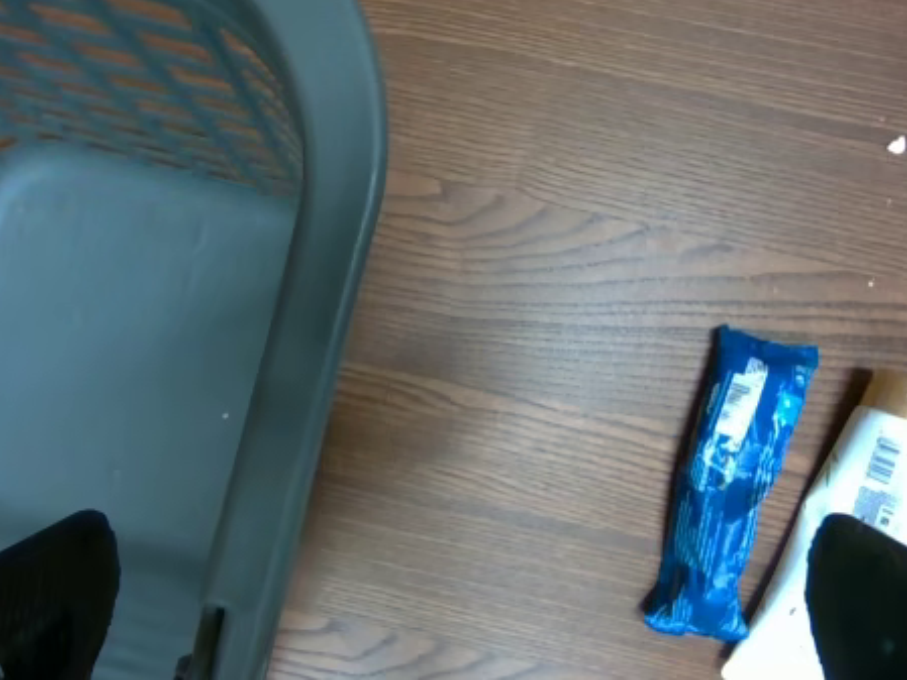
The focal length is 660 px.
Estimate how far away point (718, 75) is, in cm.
41.4
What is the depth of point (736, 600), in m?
0.380
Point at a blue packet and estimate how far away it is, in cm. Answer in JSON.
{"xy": [762, 370], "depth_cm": 38.5}
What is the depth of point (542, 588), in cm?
41.2
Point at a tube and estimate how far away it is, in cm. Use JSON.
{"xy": [875, 485], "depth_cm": 37.0}
